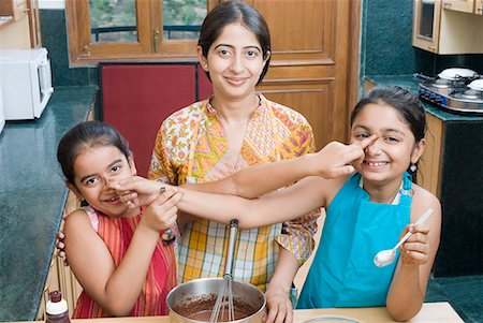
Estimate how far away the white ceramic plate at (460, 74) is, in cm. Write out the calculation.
Edges: (437, 75), (479, 75)
Real size ≈ 23.1 cm
Apparent size = 479 − 437 = 42 px
Focal length ≈ 680 px
Depth = focal length × real size / apparent size = 680 × 23.1 / 42 = 374.0 cm
